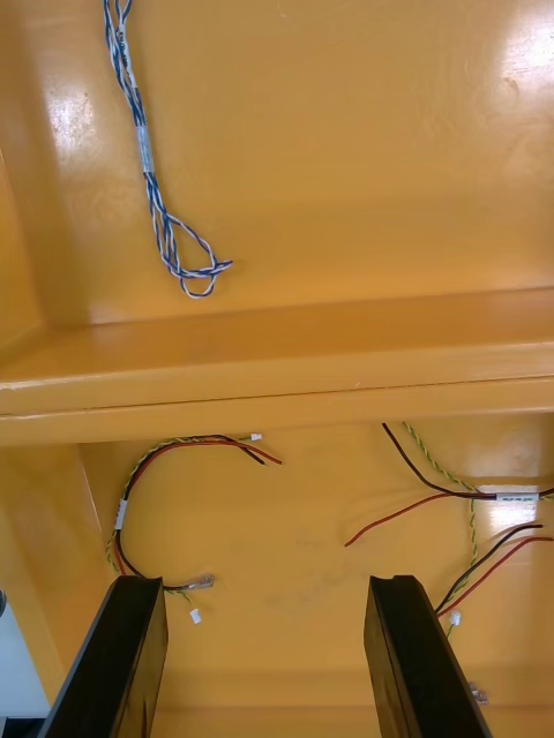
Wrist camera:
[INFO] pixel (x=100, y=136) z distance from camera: 20.8 cm
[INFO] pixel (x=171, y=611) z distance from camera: 31.1 cm
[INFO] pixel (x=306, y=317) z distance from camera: 22.0 cm
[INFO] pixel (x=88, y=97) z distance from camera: 20.2 cm
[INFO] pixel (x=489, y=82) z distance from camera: 19.2 cm
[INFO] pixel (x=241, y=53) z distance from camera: 19.3 cm
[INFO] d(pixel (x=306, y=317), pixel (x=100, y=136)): 12.6 cm
